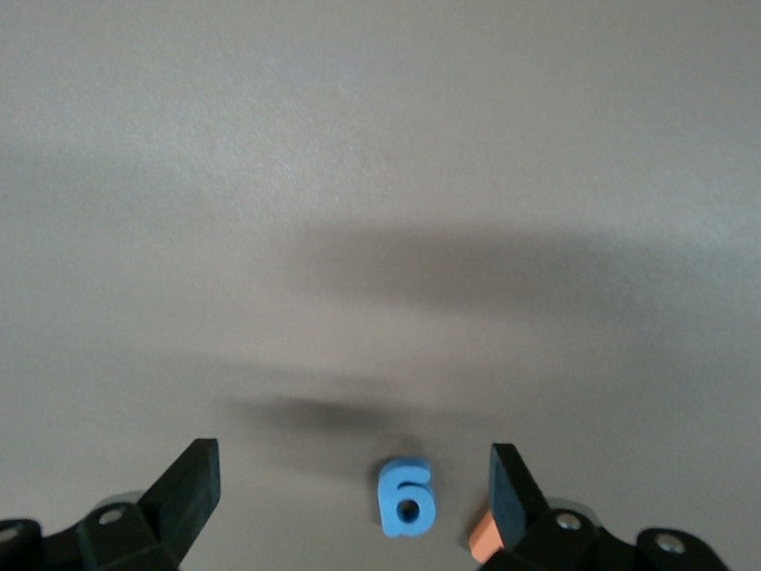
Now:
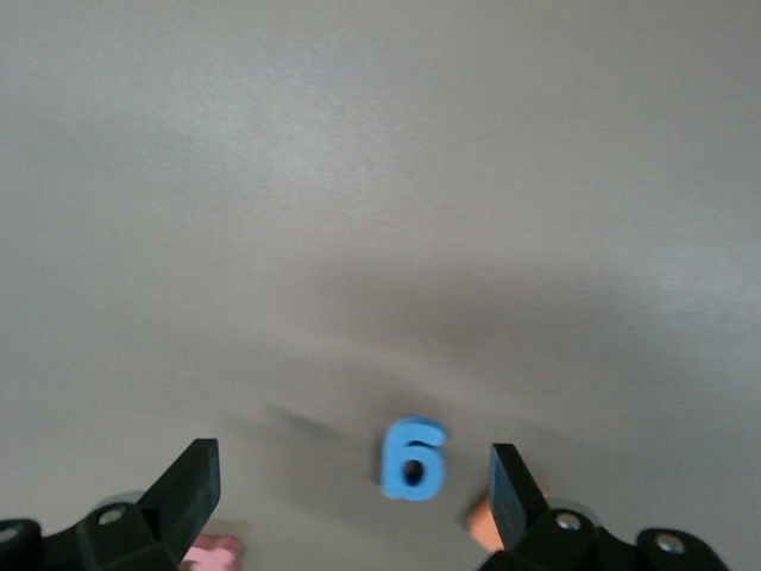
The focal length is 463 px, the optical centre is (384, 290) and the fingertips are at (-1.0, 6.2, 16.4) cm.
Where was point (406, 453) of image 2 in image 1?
[399, 493]
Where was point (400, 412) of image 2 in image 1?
[389, 453]
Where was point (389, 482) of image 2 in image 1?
[387, 521]
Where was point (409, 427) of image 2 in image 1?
[399, 470]
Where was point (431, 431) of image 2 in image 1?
[419, 471]
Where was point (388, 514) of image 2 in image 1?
[390, 550]
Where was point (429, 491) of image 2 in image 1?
[426, 525]
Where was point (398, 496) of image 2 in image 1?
[398, 533]
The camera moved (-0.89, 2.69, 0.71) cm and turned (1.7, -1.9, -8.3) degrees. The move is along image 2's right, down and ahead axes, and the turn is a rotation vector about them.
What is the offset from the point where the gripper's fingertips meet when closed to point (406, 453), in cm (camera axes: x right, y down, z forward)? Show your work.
Same point in image 1: (399, 493)
Lens distortion: small
Corrected for the turn = (399, 493) rotated by (-1.7, 1.9, 8.3) degrees = (384, 511)
Disparity in y = 511 - 453 = 58 px
Pixels from centre = 511 - 290 = 221 px
Depth = (focal length * move down - pixels from centre * move ahead) / disparity = (463 * 2.69 - 221 * 0.71) / 58 = (1245.47 - 156.91) / 58 = 1088.56 / 58 = 18.8 cm
Right of the camera = (x - centre x) * depth / focal length = (406 - 384) * 18.8 / 463 = 0.9 cm
Down from the camera = (y - centre y) * depth / focal length = (453 - 290) * 18.8 / 463 = 6.6 cm
Offset = (right, down, depth) - fingertips = (0.9, 6.6, 18.8) - (-1.0, 6.2, 16.4) = (1.9, 0.4, 2.4) cm
Would the fingertips close on that exact spot? no
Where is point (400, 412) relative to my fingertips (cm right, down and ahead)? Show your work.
Same point in image 1: (389, 453)
Lens distortion: small
Corrected for the turn = (389, 453) rotated by (-1.7, 1.9, 8.3) degrees = (380, 469)
Disparity in y = 469 - 412 = 57 px
Pixels from centre = 469 - 290 = 179 px
Depth = (focal length * move down - pixels from centre * move ahead) / disparity = (463 * 2.69 - 179 * 0.71) / 57 = (1245.47 - 127.09) / 57 = 1118.38 / 57 = 19.6 cm
Right of the camera = (x - centre x) * depth / focal length = (400 - 384) * 19.6 / 463 = 0.7 cm
Down from the camera = (y - centre y) * depth / focal length = (412 - 290) * 19.6 / 463 = 5.2 cm
Offset = (right, down, depth) - fingertips = (0.7, 5.2, 19.6) - (-1.0, 6.2, 16.4) = (1.7, -1.0, 3.2) cm
Would the fingertips close on that exact spot? no
